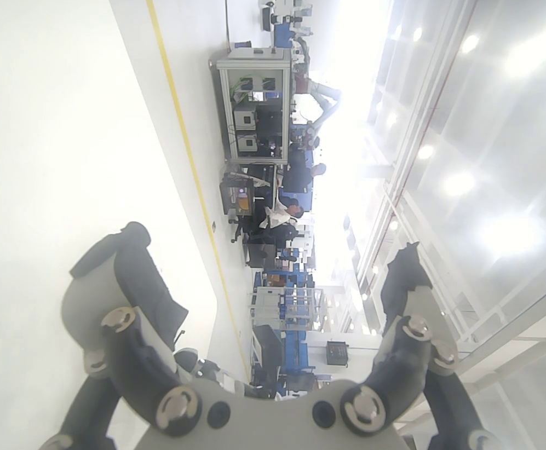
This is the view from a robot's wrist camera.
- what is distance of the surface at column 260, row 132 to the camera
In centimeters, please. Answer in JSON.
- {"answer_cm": 327}
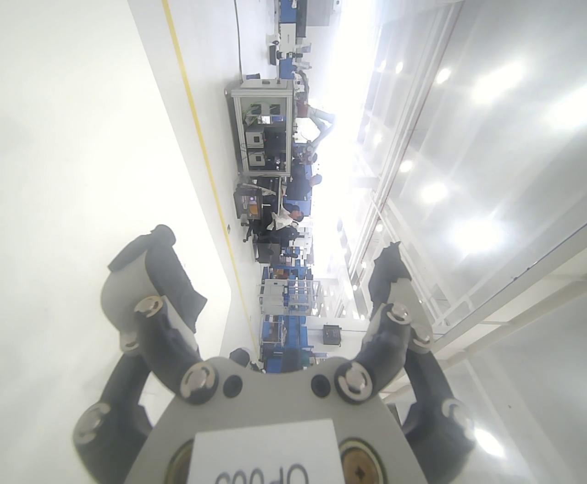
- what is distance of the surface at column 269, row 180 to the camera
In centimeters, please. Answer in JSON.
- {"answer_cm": 345}
